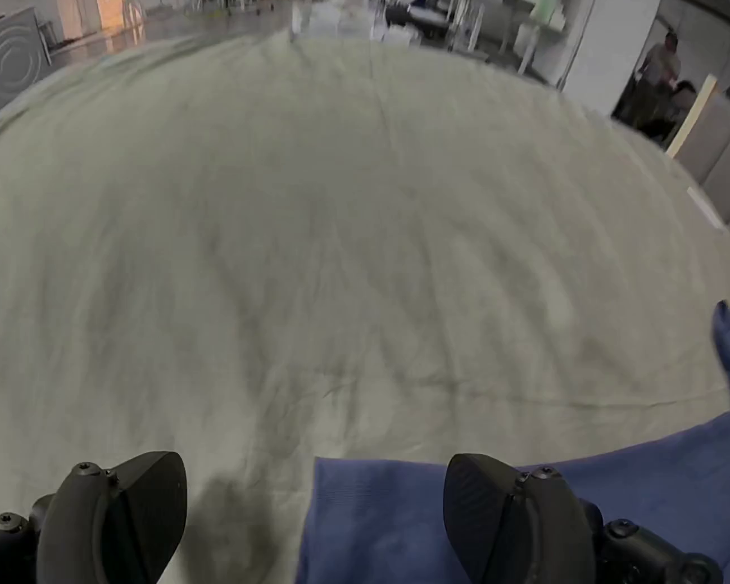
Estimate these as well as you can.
### Please report the distance between the lens and the surface at (95,234). (Unit: inches) Reply in plain English.
The depth of the surface at (95,234) is 6 inches.

### Can you tell me which is farther away, the surface at (141,78) or the surface at (240,173)? Reply in plain English.
Of the pair the surface at (141,78) and the surface at (240,173), the one farther out is the surface at (141,78).

### distance from camera to the surface at (223,533)? (Unit: inches) Reply in plain English.
The camera is separated from the surface at (223,533) by 4 inches.

### From where the camera is, is the surface at (211,91) the more distant one compared to the surface at (598,338)?
Yep

### Can you tell how far the surface at (246,470) is from the camera? (Unit: inches) Reply in plain English.
The surface at (246,470) appears at a camera distance of 4 inches.

### How far is it from the surface at (598,338) over to the surface at (141,78)? (Unit: inches) Reply in plain English.
The real-world distance between the surface at (598,338) and the surface at (141,78) is approximately 24 inches.

### Any idea how far the surface at (240,173) is from the surface at (246,470)? (Unit: inches) Reply in plain English.
In the real scene, the surface at (240,173) and the surface at (246,470) are separated by 7 inches, point to point.

